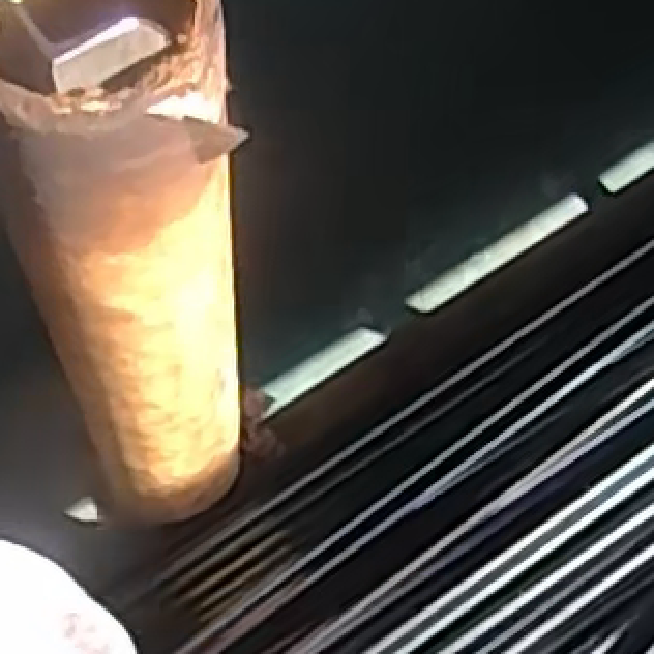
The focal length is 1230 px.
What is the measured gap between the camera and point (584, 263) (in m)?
0.850

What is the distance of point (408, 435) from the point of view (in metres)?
0.808

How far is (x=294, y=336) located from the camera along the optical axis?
149.4 cm

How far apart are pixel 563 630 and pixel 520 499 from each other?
8.6 centimetres

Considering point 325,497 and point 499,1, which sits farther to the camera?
point 499,1

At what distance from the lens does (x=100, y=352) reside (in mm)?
511

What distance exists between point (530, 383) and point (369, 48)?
1333 mm

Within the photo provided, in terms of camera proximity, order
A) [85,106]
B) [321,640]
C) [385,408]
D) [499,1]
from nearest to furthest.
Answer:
[85,106]
[321,640]
[385,408]
[499,1]

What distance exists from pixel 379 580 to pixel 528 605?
0.096 meters

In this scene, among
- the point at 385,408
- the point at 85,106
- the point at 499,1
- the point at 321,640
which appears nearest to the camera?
the point at 85,106

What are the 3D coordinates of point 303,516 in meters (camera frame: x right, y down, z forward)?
(-0.015, 0.120, 0.776)

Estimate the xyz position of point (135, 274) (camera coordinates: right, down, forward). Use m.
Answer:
(-0.069, -0.019, 0.445)

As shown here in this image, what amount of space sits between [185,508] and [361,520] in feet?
0.370

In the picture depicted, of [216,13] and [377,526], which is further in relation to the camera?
[377,526]

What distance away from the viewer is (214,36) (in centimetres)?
37.0

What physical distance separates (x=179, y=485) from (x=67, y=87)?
1.279 ft

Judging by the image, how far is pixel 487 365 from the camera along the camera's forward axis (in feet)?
2.708

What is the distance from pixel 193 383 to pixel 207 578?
0.234 metres

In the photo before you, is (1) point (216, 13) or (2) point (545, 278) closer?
(1) point (216, 13)

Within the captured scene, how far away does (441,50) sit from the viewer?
6.673ft

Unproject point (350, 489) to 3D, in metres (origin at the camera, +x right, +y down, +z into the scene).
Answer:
(0.015, 0.104, 0.782)

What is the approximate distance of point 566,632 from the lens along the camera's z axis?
76.6cm

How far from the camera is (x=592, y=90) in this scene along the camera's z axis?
6.645ft
